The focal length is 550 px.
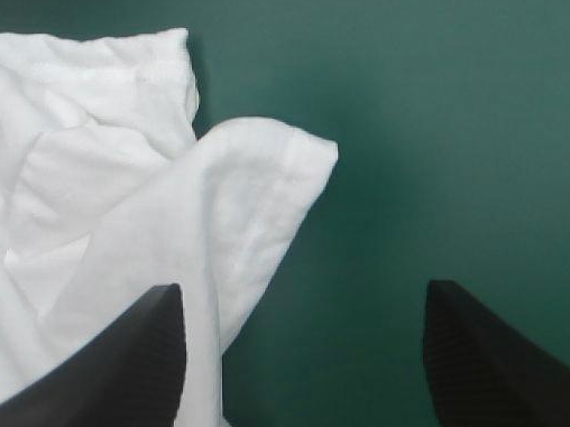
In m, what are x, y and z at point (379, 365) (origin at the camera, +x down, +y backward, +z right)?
(0.066, -0.248, 0.041)

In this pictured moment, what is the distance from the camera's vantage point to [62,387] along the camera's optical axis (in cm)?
8.2

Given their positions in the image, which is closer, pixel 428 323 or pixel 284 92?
pixel 428 323

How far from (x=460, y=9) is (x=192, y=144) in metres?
0.12

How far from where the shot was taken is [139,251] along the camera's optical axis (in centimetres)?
22.2

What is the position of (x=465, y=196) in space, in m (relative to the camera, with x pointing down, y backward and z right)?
(-0.007, -0.231, 0.075)

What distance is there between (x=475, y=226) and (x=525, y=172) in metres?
0.03

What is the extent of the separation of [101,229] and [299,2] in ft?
0.40

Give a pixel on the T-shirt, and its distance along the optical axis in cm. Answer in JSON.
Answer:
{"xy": [103, 225], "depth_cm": 22.7}

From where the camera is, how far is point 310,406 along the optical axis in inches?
9.97

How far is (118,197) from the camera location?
9.21 inches

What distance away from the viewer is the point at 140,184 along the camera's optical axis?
0.23 meters

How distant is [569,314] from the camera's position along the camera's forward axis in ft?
0.78

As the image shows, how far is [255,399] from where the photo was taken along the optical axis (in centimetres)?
25.4

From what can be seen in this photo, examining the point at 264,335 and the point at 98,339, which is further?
the point at 264,335

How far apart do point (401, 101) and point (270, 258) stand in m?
0.08

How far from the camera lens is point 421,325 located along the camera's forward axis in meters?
0.24
